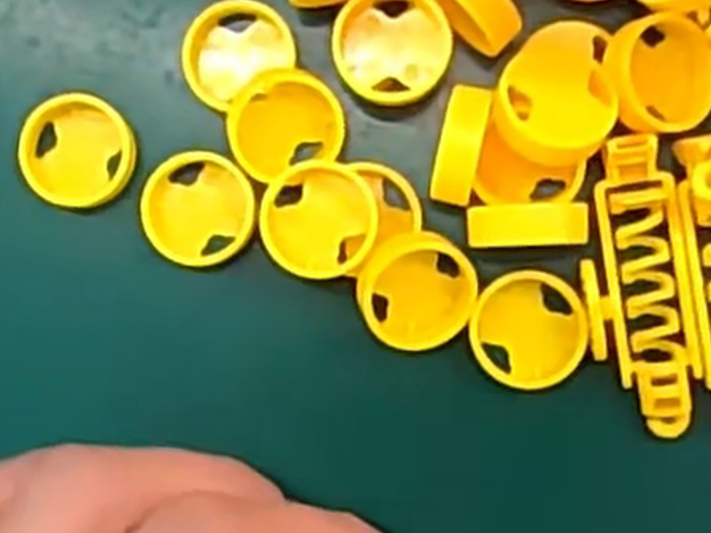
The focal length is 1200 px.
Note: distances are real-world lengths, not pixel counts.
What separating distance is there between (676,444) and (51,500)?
10.1cm

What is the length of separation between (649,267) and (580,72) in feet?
0.111

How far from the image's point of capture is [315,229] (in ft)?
0.658

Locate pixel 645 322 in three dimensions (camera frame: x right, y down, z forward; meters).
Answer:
(0.048, 0.009, 0.200)

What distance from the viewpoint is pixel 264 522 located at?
0.563 ft

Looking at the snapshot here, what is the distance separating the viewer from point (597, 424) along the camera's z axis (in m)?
0.203

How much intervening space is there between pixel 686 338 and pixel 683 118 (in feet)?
0.119

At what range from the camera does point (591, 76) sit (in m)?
0.194

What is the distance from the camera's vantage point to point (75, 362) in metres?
0.217

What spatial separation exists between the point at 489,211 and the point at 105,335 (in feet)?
0.237

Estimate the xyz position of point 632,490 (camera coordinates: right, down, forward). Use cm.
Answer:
(4.6, 3.7, 20.3)

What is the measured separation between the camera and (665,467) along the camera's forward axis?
20.2cm

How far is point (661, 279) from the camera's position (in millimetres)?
199

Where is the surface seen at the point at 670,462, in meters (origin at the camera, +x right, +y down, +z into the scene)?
(0.052, 0.032, 0.202)

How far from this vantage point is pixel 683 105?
0.658 ft

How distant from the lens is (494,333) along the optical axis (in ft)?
0.673

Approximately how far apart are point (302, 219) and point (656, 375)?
0.064 metres
